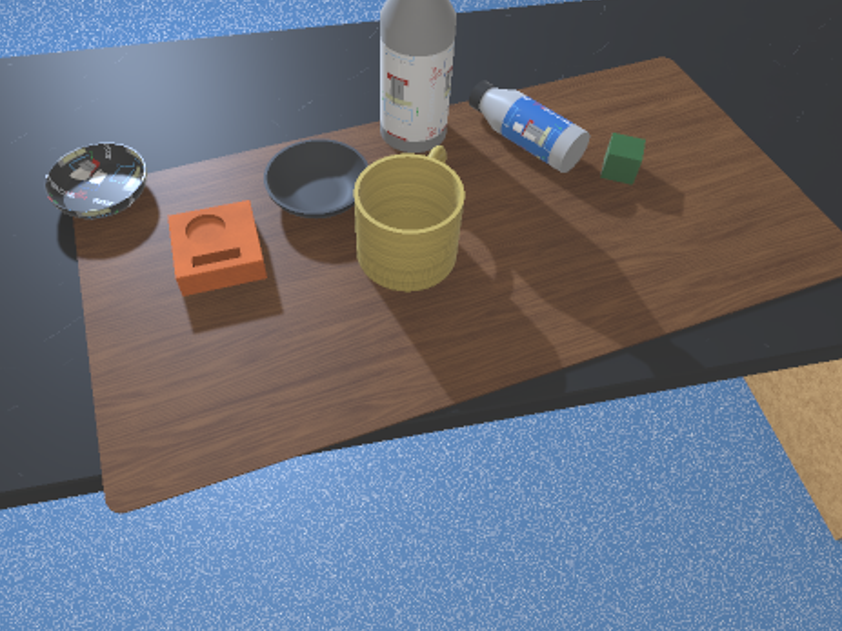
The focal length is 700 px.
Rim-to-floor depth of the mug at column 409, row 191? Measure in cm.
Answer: 7.4cm.
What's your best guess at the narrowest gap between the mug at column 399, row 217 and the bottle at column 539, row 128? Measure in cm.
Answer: 9.1cm.
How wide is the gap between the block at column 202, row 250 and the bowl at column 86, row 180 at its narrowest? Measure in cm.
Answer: 4.6cm.
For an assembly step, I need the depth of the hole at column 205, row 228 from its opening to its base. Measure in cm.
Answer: 0.5cm.
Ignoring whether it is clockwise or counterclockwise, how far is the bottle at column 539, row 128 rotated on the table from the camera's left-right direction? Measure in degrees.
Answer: 44 deg.
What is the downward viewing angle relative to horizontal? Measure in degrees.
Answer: 56 deg.
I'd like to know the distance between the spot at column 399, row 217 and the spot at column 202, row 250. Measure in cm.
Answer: 18.0cm.
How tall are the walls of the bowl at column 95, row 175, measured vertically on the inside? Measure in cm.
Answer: 1.9cm.
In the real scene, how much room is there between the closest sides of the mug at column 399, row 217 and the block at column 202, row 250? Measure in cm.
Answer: 8.1cm.
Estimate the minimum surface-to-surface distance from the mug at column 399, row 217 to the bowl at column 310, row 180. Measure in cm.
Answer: 1.5cm.
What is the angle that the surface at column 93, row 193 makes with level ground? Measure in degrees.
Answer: 0 deg.
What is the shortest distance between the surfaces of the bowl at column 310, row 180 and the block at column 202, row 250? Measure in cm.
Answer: 1.8cm.
